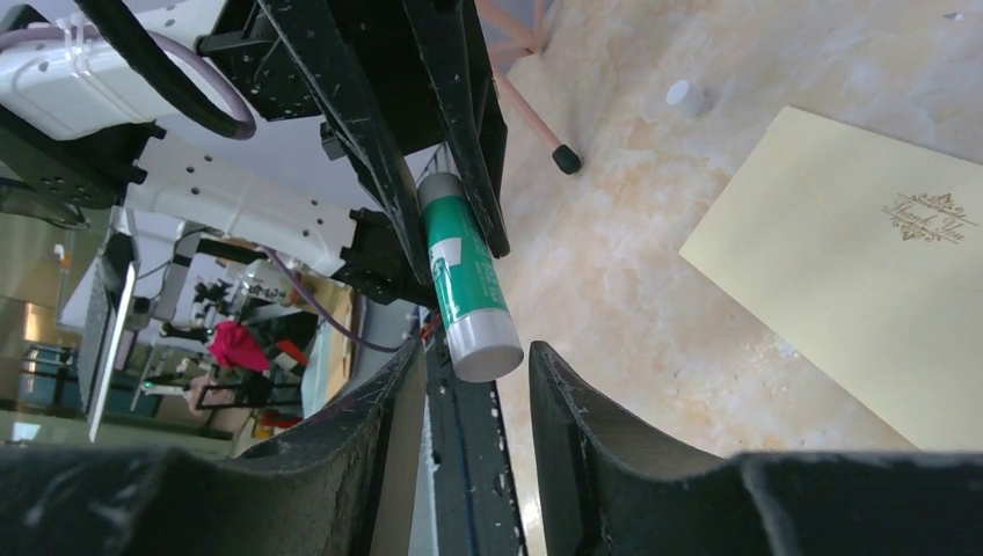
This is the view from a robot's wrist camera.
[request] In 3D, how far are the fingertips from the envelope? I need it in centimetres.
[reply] 21.5
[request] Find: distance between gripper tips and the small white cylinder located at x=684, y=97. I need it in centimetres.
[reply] 29.3
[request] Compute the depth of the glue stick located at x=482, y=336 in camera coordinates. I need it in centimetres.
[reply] 13.1
